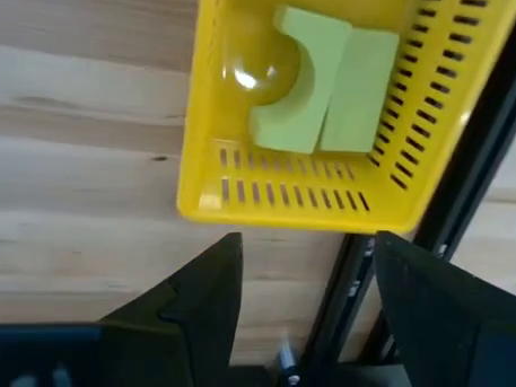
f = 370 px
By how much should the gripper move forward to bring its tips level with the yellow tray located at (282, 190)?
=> about 0.067 m
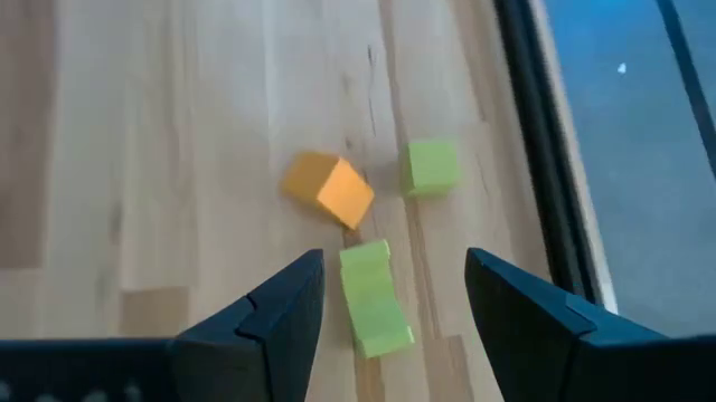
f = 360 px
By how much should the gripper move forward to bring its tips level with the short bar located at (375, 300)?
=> about 0.091 m
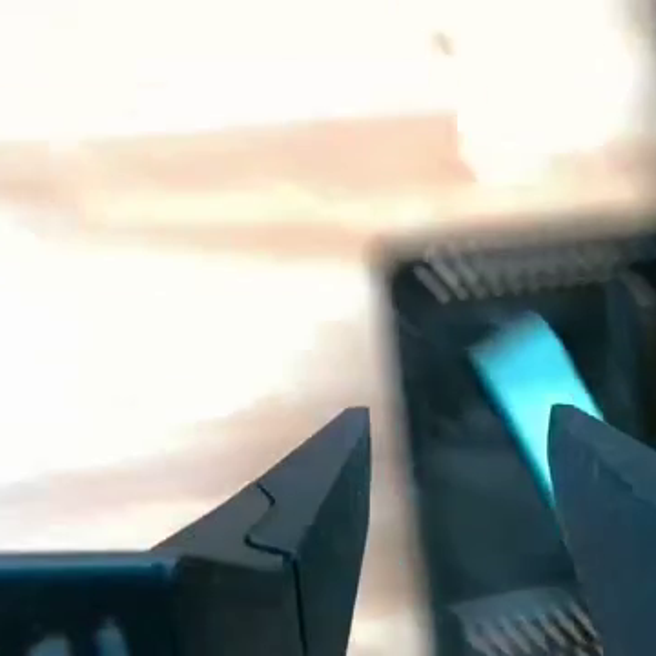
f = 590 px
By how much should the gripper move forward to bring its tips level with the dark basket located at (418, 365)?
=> about 0.119 m
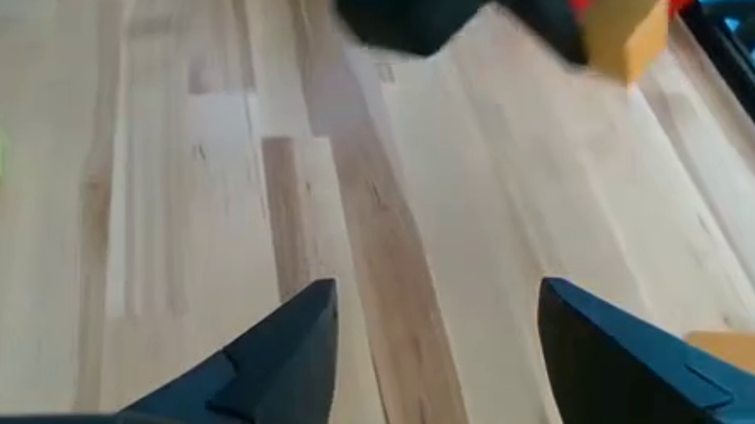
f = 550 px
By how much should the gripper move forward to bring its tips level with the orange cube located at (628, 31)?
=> about 0.133 m
